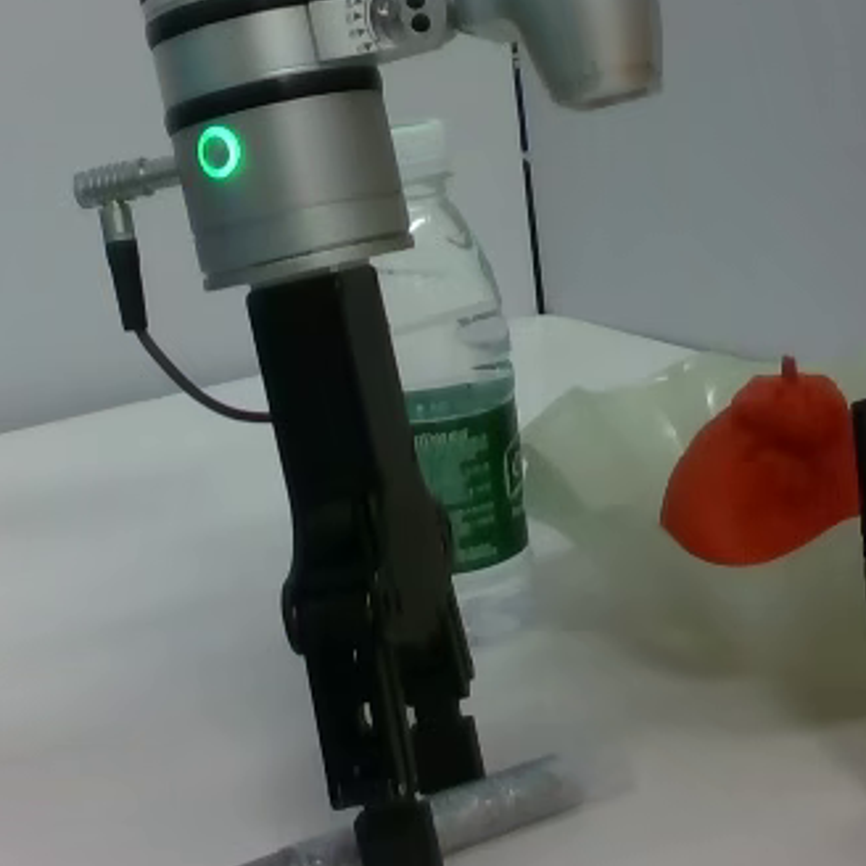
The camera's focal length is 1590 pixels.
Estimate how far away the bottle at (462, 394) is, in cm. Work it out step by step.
Actual span ≈ 17.8 cm
Edge pixels: (407, 128), (512, 632)
Apparent span = √((512 − 407)² + (632 − 128)²) = 515 px
Distance from the camera = focal length × actual span / apparent span = 1590 × 17.8 / 515 = 55.0 cm
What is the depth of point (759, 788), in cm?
43.9
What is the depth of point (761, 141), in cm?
83.4
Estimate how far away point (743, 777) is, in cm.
44.6
